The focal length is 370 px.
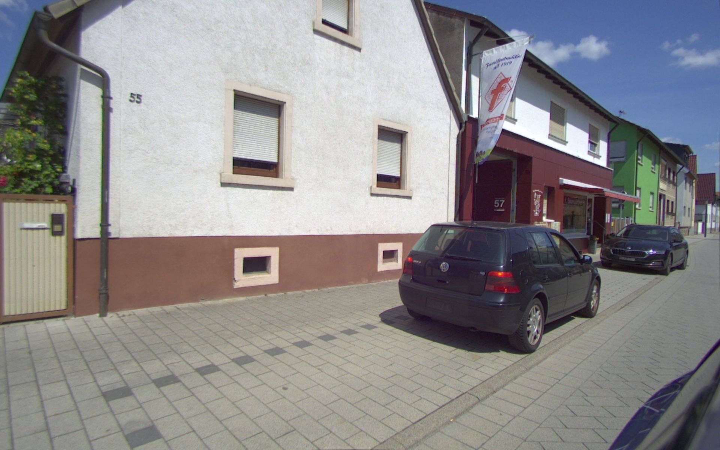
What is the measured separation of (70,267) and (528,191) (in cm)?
1252

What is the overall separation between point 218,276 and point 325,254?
2.03 meters

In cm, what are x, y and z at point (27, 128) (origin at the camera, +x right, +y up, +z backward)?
(-444, 121, -504)

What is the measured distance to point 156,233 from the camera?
5232 millimetres

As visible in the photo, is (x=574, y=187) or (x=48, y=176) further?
(x=574, y=187)

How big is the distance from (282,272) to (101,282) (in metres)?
2.62

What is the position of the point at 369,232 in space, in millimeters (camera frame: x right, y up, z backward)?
(289, -241, -7789)

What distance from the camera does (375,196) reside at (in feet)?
26.0

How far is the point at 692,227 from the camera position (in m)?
46.4

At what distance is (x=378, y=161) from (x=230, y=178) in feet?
11.3

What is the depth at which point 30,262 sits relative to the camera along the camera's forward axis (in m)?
4.46

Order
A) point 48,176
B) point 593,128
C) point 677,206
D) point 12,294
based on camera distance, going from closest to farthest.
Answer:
point 12,294, point 48,176, point 593,128, point 677,206

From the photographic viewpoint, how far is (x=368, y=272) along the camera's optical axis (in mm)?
7802

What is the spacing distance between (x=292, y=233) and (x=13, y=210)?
370cm

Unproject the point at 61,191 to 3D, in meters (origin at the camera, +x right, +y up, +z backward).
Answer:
(-4.06, 0.39, -5.15)

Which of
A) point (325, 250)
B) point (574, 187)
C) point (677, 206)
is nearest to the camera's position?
point (325, 250)

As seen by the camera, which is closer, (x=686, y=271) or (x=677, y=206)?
(x=686, y=271)

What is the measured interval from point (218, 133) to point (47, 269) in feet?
9.08

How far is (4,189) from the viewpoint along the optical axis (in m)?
4.69

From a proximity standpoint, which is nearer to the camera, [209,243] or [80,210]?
[80,210]

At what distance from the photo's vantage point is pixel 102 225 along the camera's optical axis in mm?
4728

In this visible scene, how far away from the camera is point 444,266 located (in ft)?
14.5

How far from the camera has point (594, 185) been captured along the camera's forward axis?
16.4 meters
